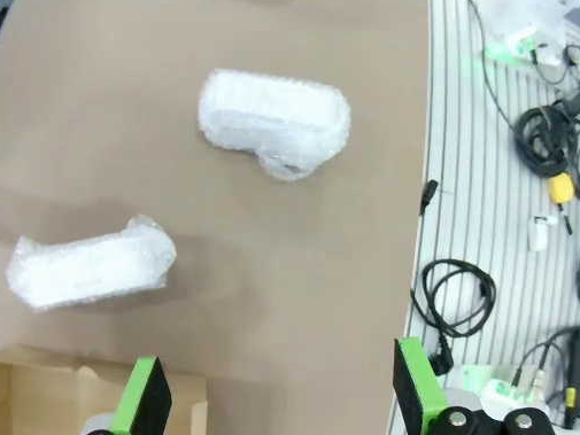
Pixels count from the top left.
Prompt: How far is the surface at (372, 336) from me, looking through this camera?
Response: 0.490 meters

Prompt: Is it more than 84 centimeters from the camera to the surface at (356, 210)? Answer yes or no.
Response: no

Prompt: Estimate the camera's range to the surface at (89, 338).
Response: 0.424 meters

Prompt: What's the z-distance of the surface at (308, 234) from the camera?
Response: 0.487 meters

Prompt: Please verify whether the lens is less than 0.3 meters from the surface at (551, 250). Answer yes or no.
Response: no

